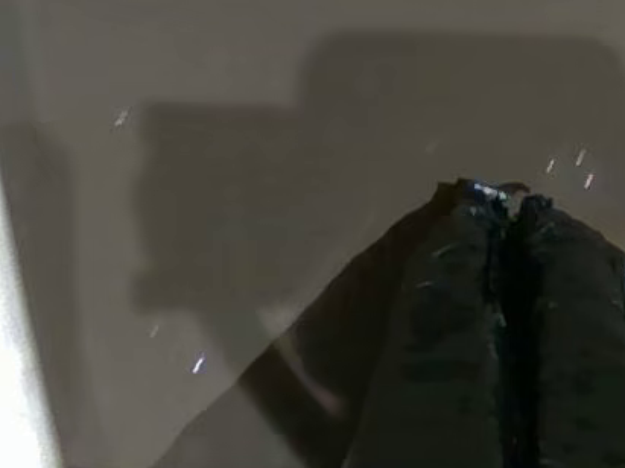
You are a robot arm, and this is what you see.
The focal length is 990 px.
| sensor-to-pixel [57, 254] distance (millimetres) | 143 |
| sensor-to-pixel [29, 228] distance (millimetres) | 143 |
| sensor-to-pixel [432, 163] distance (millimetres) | 155 |
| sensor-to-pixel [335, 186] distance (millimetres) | 151 |
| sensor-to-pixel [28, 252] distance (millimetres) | 142 |
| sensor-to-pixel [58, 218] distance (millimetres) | 144 |
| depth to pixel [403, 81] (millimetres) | 158 |
